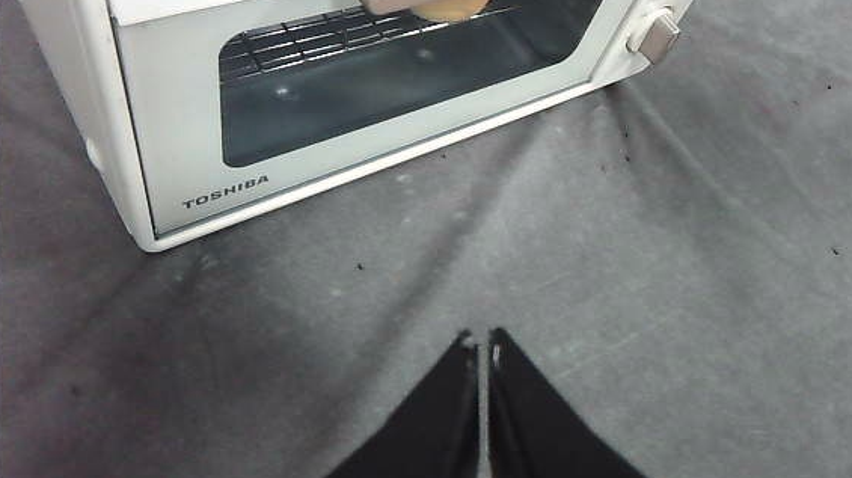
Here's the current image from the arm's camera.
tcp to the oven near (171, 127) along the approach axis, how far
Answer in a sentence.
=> The forward offset of the oven near (171, 127) from the gripper's fingertips along the gripper's axis is 0.150 m.
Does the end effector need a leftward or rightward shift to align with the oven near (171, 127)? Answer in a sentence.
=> To line up with the oven near (171, 127), the gripper must shift left.
